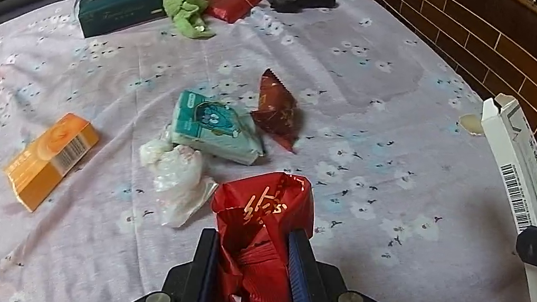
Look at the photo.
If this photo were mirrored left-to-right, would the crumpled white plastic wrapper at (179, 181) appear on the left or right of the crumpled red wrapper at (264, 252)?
Right.
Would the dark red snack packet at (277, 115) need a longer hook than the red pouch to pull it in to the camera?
No.
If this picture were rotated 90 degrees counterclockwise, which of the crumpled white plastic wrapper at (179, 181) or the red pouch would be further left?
The red pouch.
